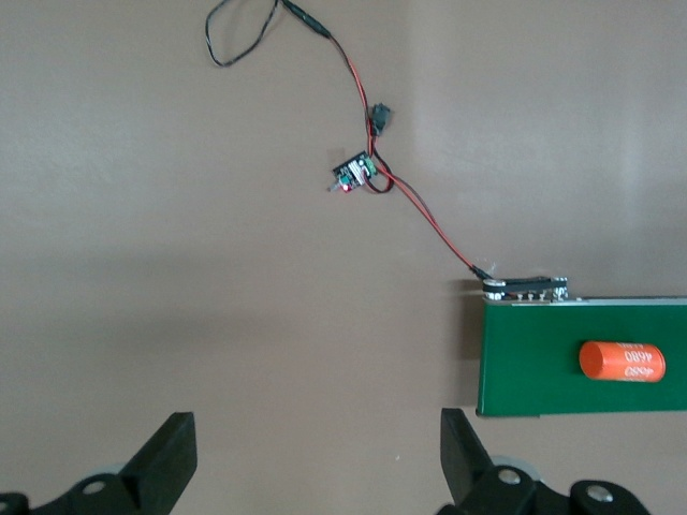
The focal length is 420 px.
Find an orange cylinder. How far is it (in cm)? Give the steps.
Location: (604, 359)
Edge pixels: (621, 380), (623, 344)
Size in pixels = √((623 - 621)² + (380 - 344)²) = 36 px
True size ≈ 4.4 cm
Depth = focal length · true size / size in pixels = 420 · 4.4 / 36 = 51.3 cm
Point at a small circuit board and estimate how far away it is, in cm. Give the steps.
Location: (351, 174)
Edge pixels: (329, 187), (373, 162)
Size in pixels = √((373 - 329)² + (187 - 162)²) = 51 px
True size ≈ 6.5 cm
Depth = focal length · true size / size in pixels = 420 · 6.5 / 51 = 53.5 cm
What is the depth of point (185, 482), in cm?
13.8
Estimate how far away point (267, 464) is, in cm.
60.4
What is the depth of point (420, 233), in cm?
56.4
